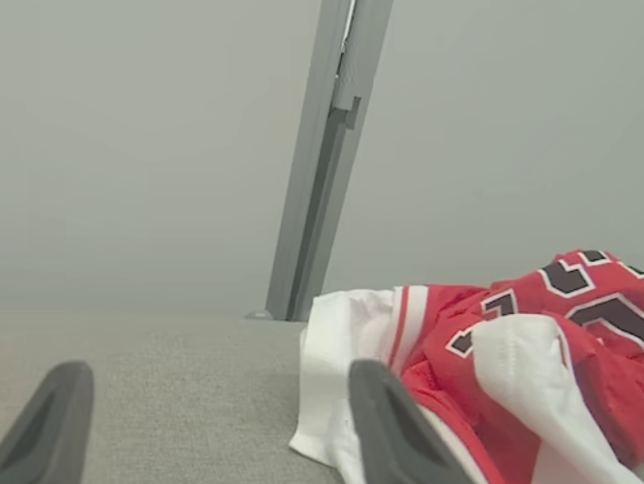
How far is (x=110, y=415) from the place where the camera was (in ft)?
1.017

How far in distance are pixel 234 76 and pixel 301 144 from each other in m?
0.102

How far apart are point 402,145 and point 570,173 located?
214mm

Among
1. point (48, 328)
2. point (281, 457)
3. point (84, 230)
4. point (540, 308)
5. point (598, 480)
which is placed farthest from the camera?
point (84, 230)

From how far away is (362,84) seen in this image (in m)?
0.729

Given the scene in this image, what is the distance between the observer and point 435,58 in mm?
739

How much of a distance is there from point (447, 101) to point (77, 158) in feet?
1.329

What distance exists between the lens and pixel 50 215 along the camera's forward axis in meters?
0.669

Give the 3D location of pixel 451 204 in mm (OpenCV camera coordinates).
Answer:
(150, -41, 806)

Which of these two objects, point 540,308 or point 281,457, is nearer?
point 281,457

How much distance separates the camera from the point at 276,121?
70.8cm

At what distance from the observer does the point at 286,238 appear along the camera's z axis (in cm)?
76.4

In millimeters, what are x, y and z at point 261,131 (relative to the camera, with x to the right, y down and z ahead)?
(-66, -116, 707)

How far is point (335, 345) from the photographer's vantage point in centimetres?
31.7

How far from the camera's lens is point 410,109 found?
2.466 feet

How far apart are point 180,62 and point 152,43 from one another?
0.033 metres

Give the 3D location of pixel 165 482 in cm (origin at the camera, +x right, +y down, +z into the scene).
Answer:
(-6.9, 10.6, 27.0)

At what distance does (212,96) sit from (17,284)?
0.298 metres

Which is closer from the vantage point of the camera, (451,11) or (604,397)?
(604,397)

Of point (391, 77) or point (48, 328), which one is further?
point (391, 77)

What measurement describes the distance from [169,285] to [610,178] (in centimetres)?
54.8

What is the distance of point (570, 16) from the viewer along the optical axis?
758 mm

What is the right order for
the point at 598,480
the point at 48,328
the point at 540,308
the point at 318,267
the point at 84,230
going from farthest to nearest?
the point at 318,267 > the point at 84,230 > the point at 48,328 > the point at 540,308 > the point at 598,480
